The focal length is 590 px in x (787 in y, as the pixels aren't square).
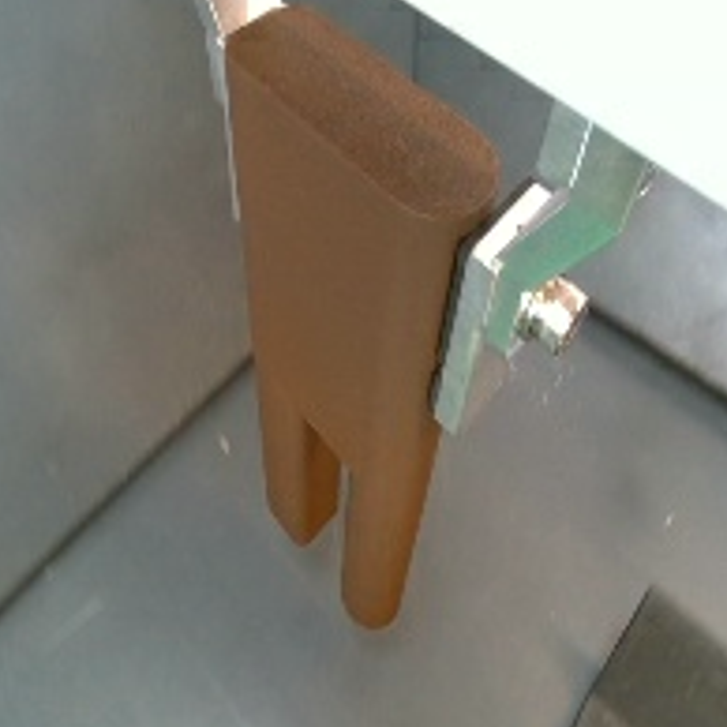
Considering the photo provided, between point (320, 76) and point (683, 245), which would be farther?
point (683, 245)

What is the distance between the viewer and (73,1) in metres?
0.274

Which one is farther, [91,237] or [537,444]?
[537,444]

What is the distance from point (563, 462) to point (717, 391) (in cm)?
8.8

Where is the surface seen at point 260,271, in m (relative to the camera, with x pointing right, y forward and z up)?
(-0.028, 0.160, 0.019)

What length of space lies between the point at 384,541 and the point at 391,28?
0.932 ft

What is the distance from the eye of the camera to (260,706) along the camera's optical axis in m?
0.238

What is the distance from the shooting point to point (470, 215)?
0.108 m

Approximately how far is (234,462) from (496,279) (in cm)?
21.7

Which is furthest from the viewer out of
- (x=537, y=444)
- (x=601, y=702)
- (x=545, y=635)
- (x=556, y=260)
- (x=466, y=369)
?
(x=537, y=444)

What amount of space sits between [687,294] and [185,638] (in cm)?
28.5

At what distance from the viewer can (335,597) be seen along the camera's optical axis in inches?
10.37

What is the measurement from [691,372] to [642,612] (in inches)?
5.16

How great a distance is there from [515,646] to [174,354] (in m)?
0.194

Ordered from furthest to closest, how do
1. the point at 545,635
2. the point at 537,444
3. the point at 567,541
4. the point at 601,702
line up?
the point at 537,444 → the point at 567,541 → the point at 545,635 → the point at 601,702

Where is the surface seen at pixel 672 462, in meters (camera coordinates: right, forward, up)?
(0.155, 0.304, -0.038)

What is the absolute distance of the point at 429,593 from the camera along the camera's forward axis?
10.45 inches

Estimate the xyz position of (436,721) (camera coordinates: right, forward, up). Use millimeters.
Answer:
(30, 238, -111)

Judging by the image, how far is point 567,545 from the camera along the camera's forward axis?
0.918 ft

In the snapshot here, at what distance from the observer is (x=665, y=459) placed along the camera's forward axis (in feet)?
0.998

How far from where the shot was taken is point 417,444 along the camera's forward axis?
15.8 centimetres

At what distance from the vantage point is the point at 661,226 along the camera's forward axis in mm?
329

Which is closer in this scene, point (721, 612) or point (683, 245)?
point (721, 612)
